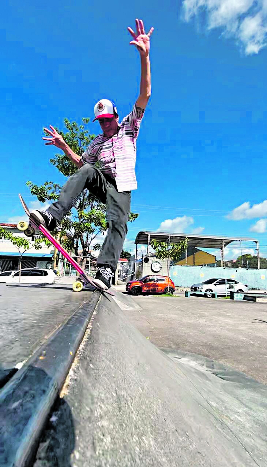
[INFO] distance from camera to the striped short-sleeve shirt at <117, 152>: 88.3 inches
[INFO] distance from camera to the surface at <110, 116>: 88.8 inches
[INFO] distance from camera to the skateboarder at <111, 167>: 88.3 inches
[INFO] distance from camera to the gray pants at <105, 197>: 91.1 inches
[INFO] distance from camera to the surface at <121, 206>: 85.2 inches
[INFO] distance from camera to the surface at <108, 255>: 84.6 inches
